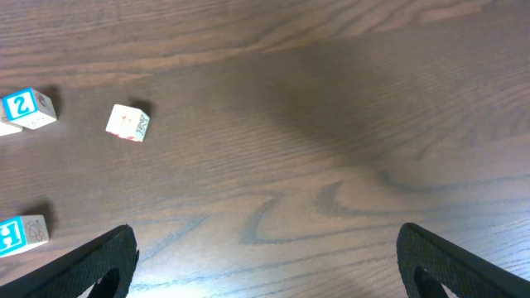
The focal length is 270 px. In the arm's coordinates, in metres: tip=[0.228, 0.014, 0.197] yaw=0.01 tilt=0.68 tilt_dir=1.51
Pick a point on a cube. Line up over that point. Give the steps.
Cube: at (25, 235)
Spot straight below the gripper: (253, 225)
Offset right in the picture ≈ -0.217 m
Offset up in the picture ≈ -0.009 m
Picture right, in the arm's axes = (cos(yaw), sin(yaw)) = (cos(0.01), sin(0.01)) = (1.000, 0.010)
Picture up, in the arm's axes = (-sin(yaw), cos(yaw)) = (-0.010, 1.000)
Move = offset right * picture right + offset up * picture up = -0.217 * (1.000, 0.010) + (-0.009) * (-0.010, 1.000) = (-0.217, -0.011) m
Goal = tip + move = (0.228, 0.014) + (-0.217, -0.011) = (0.011, 0.003) m
Distance to move = sqrt((-0.217)^2 + (-0.011)^2) = 0.217 m
Already lined up (within 0.02 m)? 0.217 >= 0.02, so no
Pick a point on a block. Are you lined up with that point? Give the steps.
Block: at (30, 112)
Spot straight below the gripper: (253, 225)
Offset right in the picture ≈ -0.234 m
Offset up in the picture ≈ 0.113 m
Picture right, in the arm's axes = (cos(yaw), sin(yaw)) = (cos(0.01), sin(0.01)) = (1.000, 0.010)
Picture up, in the arm's axes = (-sin(yaw), cos(yaw)) = (-0.010, 1.000)
Move = offset right * picture right + offset up * picture up = -0.234 * (1.000, 0.010) + 0.113 * (-0.010, 1.000) = (-0.235, 0.111) m
Goal = tip + move = (0.228, 0.014) + (-0.235, 0.111) = (-0.007, 0.125) m
Distance to move = sqrt((-0.235)^2 + 0.111^2) = 0.260 m
Lined up (within 0.02 m)? 0.260 >= 0.02, so no
